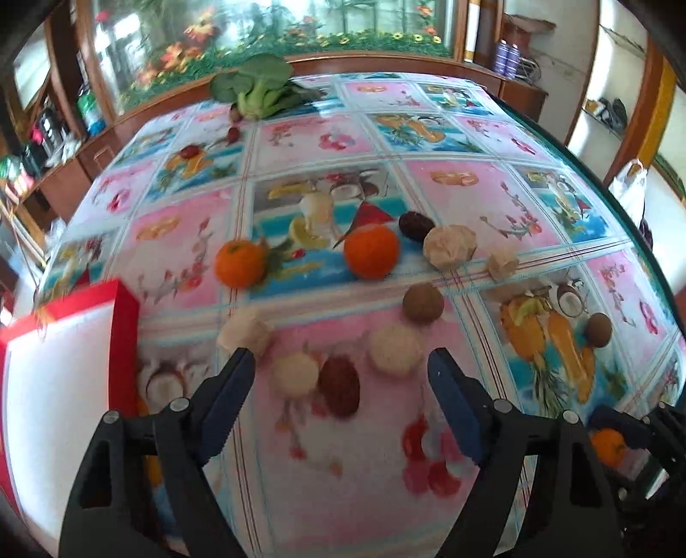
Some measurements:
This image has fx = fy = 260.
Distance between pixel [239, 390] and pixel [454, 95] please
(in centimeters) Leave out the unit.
55.9
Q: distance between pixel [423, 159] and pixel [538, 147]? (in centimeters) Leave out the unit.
25.4
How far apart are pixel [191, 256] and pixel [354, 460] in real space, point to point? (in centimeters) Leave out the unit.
17.6
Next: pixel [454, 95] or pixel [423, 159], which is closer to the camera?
pixel [423, 159]
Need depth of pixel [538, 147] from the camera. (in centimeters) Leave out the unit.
29.0
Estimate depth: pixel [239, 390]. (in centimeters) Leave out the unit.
9.3
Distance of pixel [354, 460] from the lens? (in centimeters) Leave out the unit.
10.4
